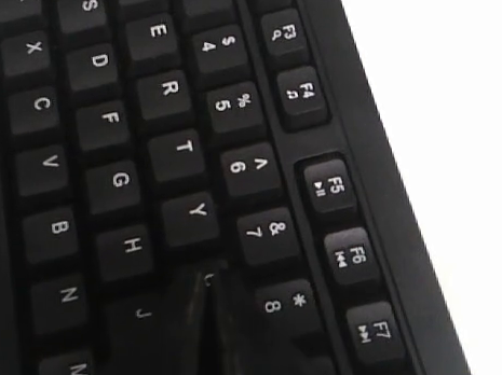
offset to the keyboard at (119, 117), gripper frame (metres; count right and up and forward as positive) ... (-0.025, +0.039, +0.051)
